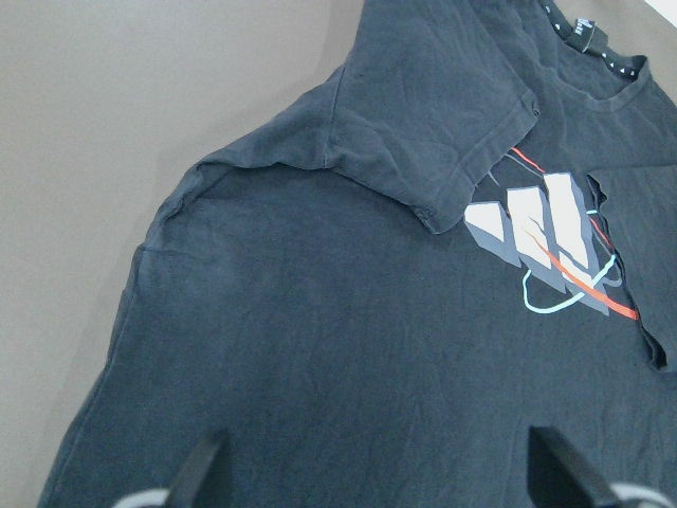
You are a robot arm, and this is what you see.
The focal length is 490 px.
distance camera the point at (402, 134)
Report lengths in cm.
34.9 cm.
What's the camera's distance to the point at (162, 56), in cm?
29.6 cm.
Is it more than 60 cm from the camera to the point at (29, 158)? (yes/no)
No.
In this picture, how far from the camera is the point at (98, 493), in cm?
23.3 cm.
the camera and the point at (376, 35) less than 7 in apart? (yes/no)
No.
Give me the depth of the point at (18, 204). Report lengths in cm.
24.6 cm.
